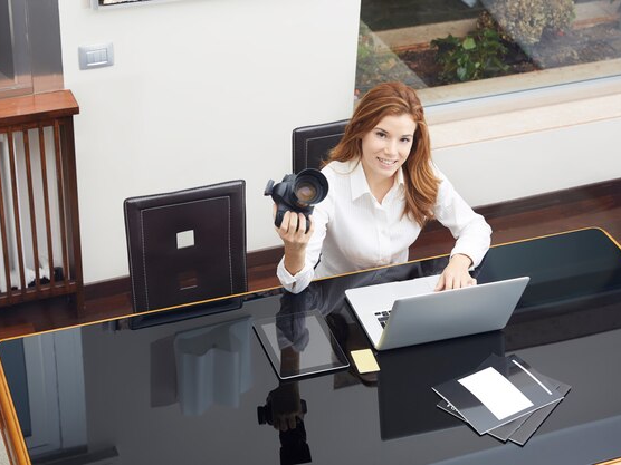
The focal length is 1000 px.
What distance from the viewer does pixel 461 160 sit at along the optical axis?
431cm

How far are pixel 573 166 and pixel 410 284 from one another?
2148mm

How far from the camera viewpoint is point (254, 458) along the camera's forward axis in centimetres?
221

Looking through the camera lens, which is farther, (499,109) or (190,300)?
(499,109)

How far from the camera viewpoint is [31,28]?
10.9ft

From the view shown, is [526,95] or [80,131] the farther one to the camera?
[526,95]

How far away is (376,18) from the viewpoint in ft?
13.2

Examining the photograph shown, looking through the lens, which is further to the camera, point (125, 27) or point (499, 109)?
point (499, 109)

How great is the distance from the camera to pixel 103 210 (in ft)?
12.3

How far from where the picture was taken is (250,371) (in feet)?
8.10

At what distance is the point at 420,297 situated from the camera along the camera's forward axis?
7.91ft

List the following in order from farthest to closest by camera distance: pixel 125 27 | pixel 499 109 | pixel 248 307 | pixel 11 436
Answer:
pixel 499 109
pixel 125 27
pixel 248 307
pixel 11 436

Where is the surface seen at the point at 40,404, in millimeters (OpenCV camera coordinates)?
(-634, 404, 2346)

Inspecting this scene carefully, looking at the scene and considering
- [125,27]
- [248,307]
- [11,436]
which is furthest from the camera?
[125,27]

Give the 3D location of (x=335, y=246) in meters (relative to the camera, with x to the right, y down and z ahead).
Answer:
(0.08, 0.04, 3.00)

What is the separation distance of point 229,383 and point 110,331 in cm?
37

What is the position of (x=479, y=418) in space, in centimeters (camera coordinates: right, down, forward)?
(40, 44, 235)

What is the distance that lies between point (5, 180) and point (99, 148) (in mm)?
348

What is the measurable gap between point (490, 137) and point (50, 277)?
1.96 meters

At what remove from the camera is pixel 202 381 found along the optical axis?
2430 mm

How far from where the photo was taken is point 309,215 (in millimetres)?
2533

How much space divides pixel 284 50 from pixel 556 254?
4.38ft

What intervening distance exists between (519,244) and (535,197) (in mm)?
1670
